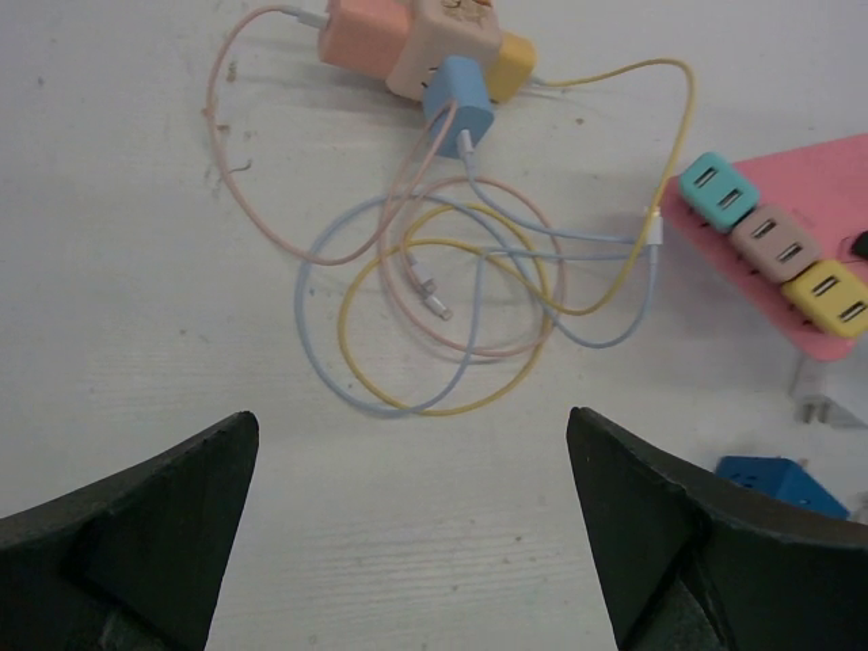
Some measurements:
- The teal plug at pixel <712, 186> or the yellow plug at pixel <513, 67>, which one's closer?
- The teal plug
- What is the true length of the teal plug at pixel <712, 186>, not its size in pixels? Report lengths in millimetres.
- 41 mm
